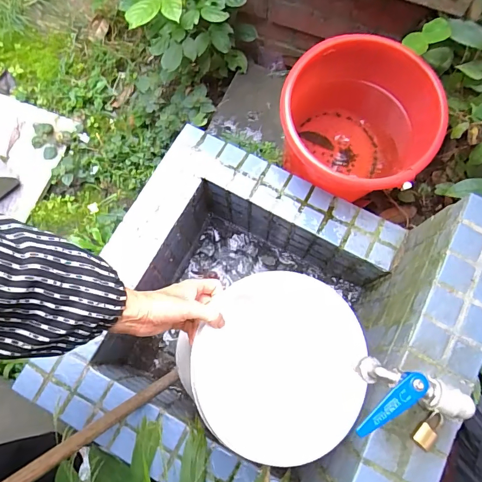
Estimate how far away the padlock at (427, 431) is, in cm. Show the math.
Endpoints: (441, 414), (418, 446)
Physical size ~ 4.8 cm
Size in pixels = sqrt((441 - 418)**2 + (446 - 414)**2) = 39 px
Focal length ~ 380 px
Depth = focal length * physical size / size in pixels = 380 * 4.8 / 39 = 46.8 cm
